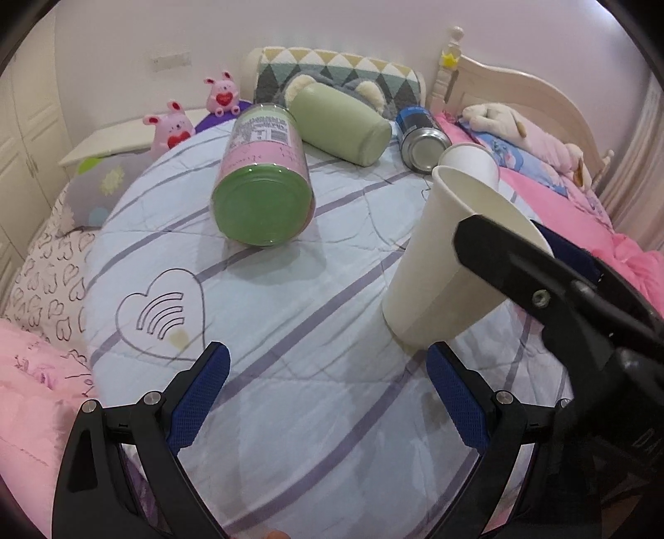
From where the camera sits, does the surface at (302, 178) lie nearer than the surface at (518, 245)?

Nope.

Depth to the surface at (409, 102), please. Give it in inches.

31.8 inches.

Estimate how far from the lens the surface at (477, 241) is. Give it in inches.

2.7 inches.

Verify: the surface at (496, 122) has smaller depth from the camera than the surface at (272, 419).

Nope.

